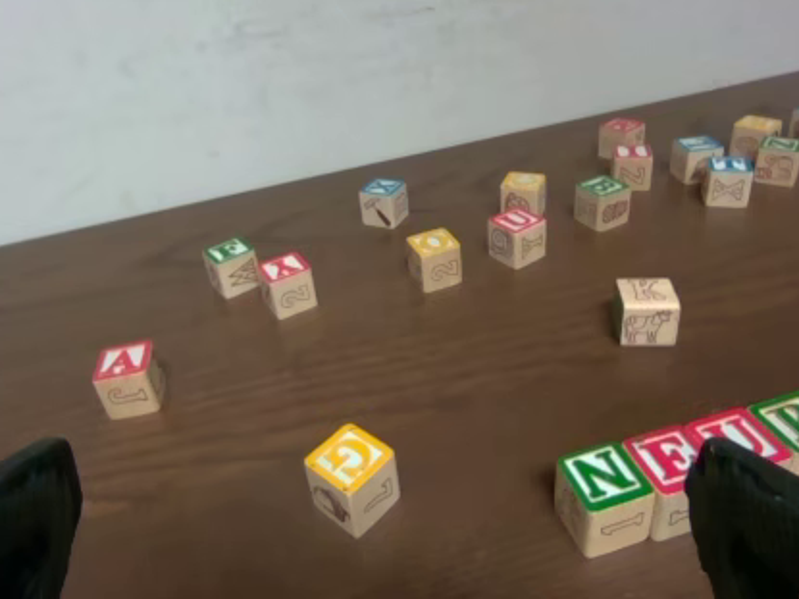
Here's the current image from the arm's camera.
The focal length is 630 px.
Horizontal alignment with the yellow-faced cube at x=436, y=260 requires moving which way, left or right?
Right
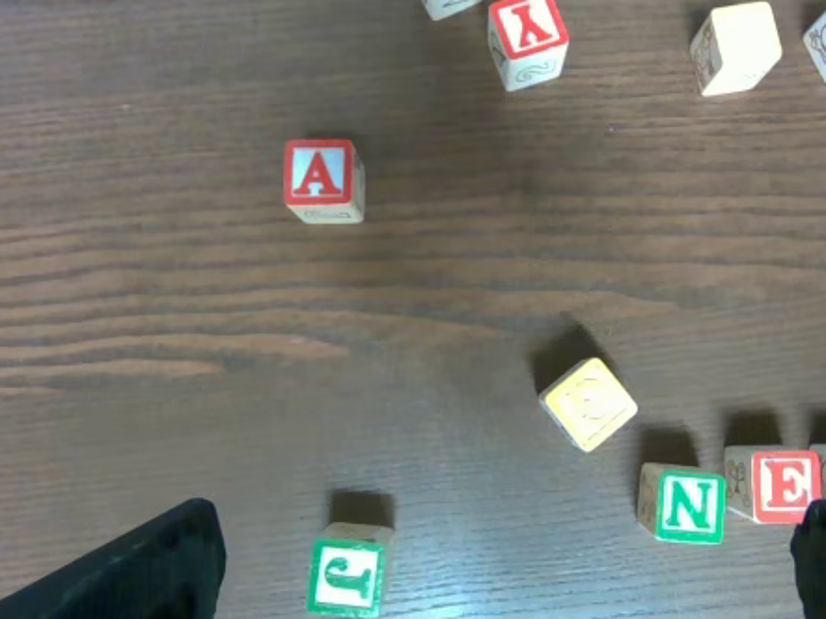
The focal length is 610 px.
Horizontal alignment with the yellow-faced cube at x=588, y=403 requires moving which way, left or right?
Right
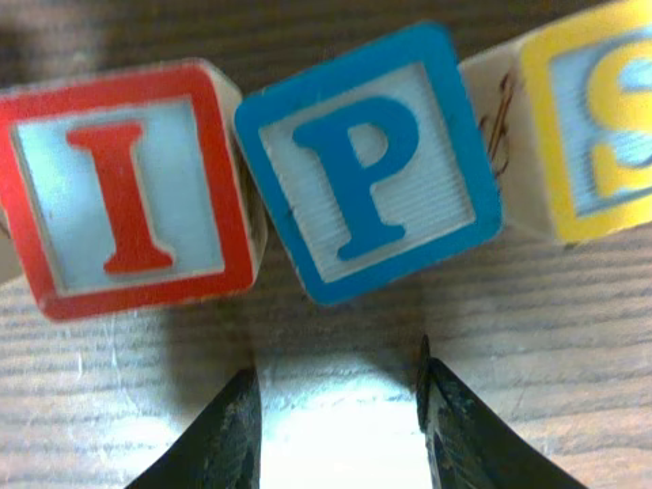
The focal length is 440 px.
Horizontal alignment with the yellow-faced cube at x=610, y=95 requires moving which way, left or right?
Right
